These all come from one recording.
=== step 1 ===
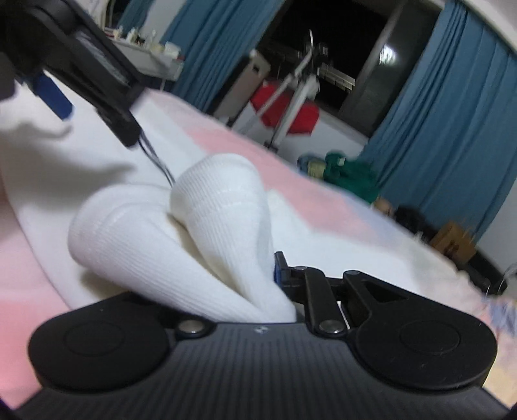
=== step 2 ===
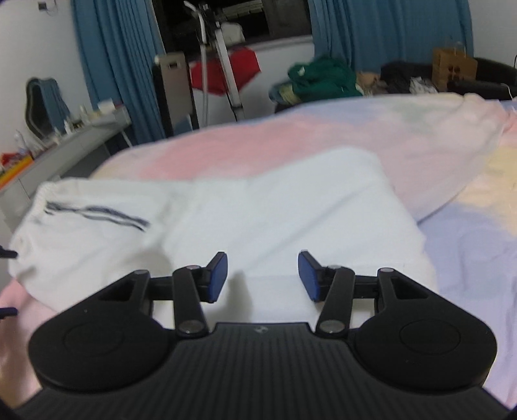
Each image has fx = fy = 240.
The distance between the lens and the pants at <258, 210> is 29 centimetres.
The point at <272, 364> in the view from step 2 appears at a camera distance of 5 centimetres.
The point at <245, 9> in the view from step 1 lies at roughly 143 centimetres from the camera.
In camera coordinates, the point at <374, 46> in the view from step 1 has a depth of 148 centimetres.
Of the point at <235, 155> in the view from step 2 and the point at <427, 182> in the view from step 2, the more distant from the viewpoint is the point at <235, 155> in the view from step 2.
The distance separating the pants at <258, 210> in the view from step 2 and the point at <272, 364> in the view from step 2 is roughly 25 centimetres.
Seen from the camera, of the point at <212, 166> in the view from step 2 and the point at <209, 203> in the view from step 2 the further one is the point at <212, 166> in the view from step 2.
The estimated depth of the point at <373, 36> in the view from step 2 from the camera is 123 centimetres.
